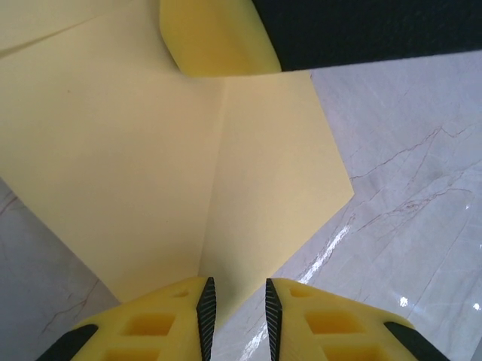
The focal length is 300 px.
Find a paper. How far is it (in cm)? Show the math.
Position in the image: (169, 177)
Edge pixels: (62, 32), (285, 260)
Span in the image = √((285 − 62)² + (260 − 32)²) = 319 px
True span ≈ 9.7 cm
Depth = focal length × true span / span in the image = 300 × 9.7 / 319 = 9.1 cm
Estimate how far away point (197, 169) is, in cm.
8.9
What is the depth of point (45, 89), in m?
0.068
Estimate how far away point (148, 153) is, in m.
0.082
